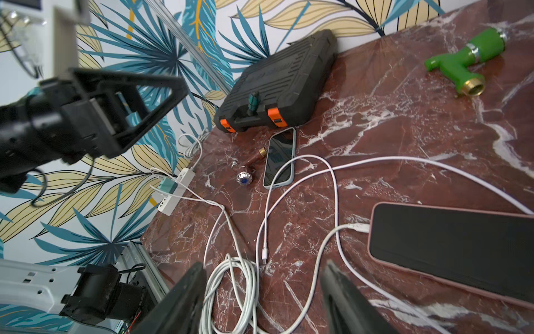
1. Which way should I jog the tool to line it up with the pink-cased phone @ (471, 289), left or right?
Right
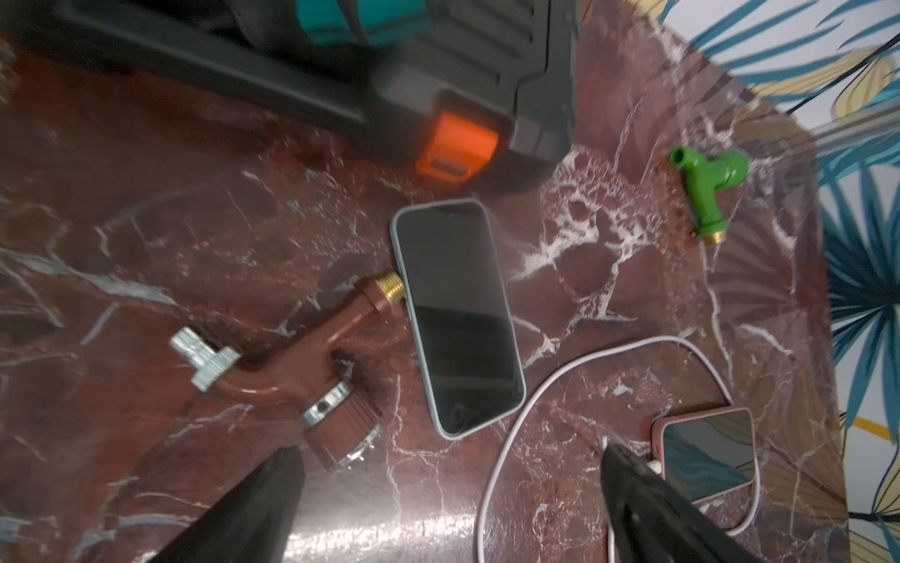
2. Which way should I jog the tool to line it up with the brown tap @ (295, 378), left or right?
Left
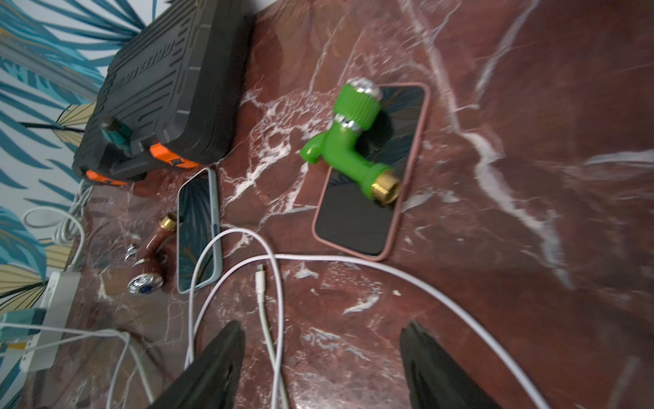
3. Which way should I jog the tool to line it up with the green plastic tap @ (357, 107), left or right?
Right
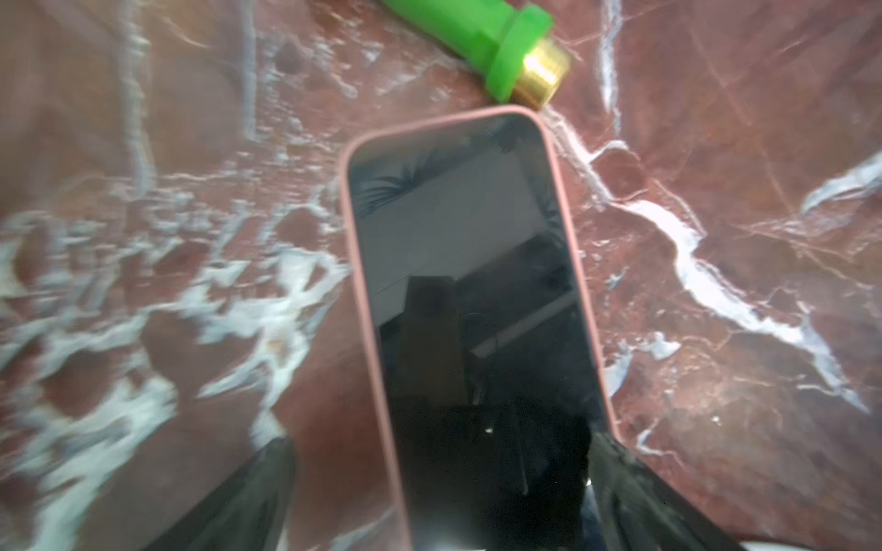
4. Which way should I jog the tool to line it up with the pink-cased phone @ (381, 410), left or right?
Left
